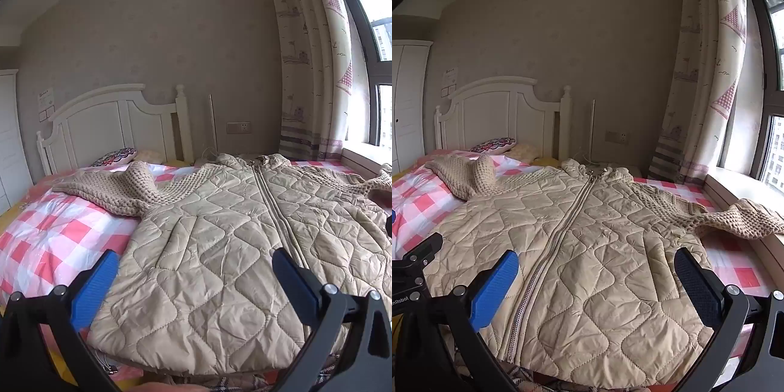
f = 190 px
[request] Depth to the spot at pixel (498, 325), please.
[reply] 6.8 in.
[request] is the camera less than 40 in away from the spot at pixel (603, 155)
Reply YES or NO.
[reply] NO.
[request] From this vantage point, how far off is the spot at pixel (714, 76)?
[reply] 19.4 in.
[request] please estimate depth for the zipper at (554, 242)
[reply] 13.1 in.
